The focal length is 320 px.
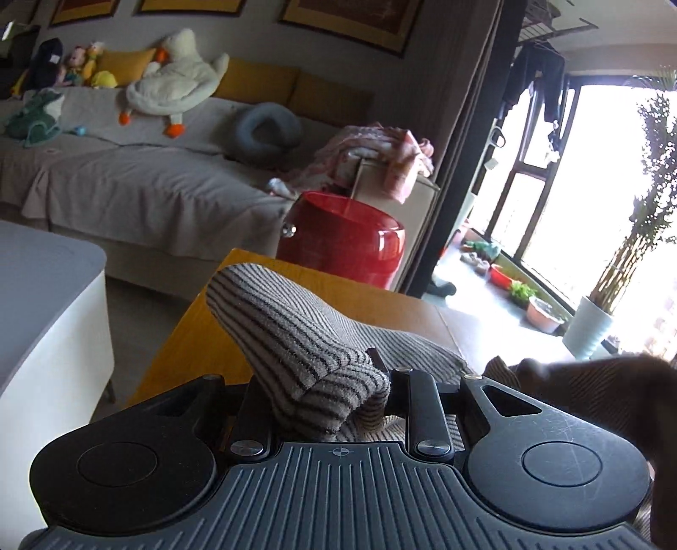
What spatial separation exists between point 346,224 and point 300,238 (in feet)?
0.296

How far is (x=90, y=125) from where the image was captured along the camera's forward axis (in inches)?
44.20

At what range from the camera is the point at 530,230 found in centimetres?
270.0

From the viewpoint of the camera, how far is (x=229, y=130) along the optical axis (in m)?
1.246

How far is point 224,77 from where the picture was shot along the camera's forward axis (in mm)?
1258

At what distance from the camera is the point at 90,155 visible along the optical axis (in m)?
0.839

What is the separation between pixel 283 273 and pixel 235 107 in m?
1.250

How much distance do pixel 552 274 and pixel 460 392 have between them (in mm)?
2965

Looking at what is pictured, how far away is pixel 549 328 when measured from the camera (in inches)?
75.27

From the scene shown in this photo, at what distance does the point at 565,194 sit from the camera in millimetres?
2298

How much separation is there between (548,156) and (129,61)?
11.296ft

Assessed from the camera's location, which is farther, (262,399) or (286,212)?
(286,212)

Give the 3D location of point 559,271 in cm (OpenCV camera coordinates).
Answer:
(194.4, -7.3, 229.9)

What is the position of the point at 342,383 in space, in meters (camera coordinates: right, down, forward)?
(0.001, 0.027, 0.081)

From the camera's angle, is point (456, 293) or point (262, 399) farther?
point (456, 293)

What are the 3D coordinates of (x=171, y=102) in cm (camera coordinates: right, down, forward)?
(-76.4, -81.2, 112.9)

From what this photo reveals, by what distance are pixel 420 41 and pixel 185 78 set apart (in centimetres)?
122.8

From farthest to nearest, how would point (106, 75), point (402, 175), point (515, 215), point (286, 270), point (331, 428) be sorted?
point (515, 215) > point (106, 75) > point (402, 175) > point (286, 270) > point (331, 428)

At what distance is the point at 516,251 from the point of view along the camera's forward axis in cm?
285.7

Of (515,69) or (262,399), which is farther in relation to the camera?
(515,69)

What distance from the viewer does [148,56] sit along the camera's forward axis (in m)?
1.170

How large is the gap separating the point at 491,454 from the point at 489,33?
1.286 meters

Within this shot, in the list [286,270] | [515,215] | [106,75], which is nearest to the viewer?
[286,270]
